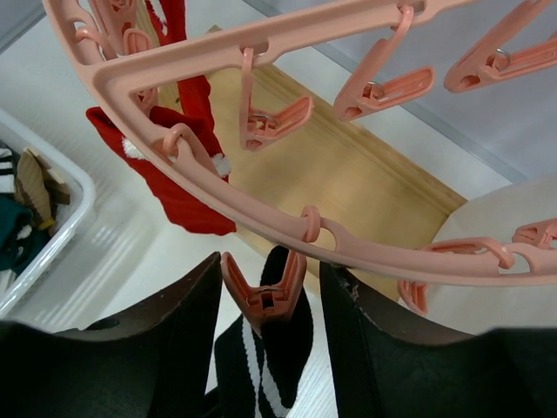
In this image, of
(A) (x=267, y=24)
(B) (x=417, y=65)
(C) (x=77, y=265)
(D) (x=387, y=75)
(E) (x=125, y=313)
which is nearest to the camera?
(E) (x=125, y=313)

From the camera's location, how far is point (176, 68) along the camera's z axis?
12.4 cm

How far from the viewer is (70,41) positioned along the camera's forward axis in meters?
0.12

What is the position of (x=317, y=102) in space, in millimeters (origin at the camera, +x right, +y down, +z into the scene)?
(58, -165, 512)

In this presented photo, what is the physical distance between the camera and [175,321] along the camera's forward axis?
0.08 m

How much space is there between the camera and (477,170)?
555 millimetres

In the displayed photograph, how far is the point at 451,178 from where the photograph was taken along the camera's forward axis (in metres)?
0.55

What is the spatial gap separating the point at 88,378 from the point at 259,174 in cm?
48.5

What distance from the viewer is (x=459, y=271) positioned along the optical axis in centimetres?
11.9

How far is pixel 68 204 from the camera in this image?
48.7 centimetres

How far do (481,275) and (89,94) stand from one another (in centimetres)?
60.9

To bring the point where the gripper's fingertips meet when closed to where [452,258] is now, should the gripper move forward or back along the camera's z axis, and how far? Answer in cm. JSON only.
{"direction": "back", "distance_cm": 2.9}

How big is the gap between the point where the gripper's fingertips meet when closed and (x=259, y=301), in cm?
2.4

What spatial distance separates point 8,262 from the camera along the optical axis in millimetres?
415

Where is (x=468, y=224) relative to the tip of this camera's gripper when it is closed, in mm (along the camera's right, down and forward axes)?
(245, -4, 280)

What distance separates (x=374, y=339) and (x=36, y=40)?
722 mm

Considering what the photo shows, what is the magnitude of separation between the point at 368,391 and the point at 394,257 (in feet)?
0.18

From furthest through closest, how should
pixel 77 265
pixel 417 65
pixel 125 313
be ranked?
pixel 417 65, pixel 77 265, pixel 125 313

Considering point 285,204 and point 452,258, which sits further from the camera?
point 285,204

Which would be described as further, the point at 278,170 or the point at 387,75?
the point at 387,75

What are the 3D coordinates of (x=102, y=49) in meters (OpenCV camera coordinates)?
(-0.067, -0.062, 0.128)

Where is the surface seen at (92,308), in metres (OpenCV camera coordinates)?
(-0.258, 0.135, 0.470)

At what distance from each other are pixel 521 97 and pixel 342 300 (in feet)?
1.70

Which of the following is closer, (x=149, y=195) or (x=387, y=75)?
(x=149, y=195)

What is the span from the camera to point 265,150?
1.757 ft

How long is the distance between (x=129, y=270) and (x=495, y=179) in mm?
589

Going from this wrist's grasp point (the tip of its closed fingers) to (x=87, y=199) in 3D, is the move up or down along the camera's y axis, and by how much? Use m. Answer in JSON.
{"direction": "up", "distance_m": 0.034}
